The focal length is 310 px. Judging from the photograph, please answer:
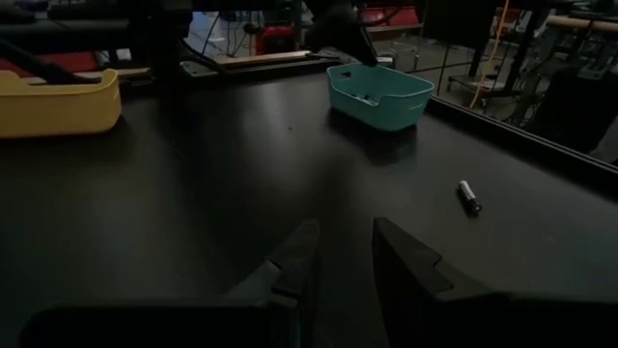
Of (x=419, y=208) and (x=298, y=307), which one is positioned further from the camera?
(x=419, y=208)

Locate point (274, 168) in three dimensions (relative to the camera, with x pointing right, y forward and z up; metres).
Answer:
(-0.042, 0.361, 0.008)

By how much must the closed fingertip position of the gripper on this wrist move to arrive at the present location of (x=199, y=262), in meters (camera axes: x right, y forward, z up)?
(-0.097, 0.134, -0.048)

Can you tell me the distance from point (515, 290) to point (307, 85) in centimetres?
49.1

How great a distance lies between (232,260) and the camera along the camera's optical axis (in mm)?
247

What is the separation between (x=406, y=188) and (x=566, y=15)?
2851 mm

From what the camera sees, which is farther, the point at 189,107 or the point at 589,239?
the point at 189,107

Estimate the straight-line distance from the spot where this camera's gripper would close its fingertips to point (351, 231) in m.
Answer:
0.176

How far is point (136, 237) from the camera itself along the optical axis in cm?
26.2

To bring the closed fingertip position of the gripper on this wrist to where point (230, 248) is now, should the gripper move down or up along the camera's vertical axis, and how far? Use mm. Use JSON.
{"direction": "down", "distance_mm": 41}

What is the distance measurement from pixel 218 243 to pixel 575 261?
29.9 cm

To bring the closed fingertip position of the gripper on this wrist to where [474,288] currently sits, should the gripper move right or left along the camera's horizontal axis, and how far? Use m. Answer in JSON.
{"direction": "right", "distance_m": 0.020}

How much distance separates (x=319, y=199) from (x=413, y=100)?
8.39 inches

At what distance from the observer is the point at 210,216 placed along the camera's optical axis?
0.289 m

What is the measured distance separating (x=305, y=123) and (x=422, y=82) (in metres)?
0.183

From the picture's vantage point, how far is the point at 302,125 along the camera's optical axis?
461 mm

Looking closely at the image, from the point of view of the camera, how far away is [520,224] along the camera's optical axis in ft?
0.985

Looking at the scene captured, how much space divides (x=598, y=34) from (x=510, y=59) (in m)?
1.350

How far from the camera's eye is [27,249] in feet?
0.804

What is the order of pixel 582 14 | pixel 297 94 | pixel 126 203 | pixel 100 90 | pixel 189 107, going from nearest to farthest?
pixel 126 203 < pixel 100 90 < pixel 189 107 < pixel 297 94 < pixel 582 14

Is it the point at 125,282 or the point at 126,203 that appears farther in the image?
the point at 126,203

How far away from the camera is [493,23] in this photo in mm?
3328

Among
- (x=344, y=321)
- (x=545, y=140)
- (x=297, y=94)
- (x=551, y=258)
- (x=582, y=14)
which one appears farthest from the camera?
(x=582, y=14)

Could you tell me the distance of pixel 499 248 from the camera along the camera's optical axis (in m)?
0.271

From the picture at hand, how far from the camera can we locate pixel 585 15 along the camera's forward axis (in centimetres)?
217.6

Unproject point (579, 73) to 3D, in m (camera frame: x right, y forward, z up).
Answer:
(1.657, 1.930, 0.630)

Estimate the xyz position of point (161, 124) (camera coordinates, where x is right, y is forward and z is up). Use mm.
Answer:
(-212, 444, 73)
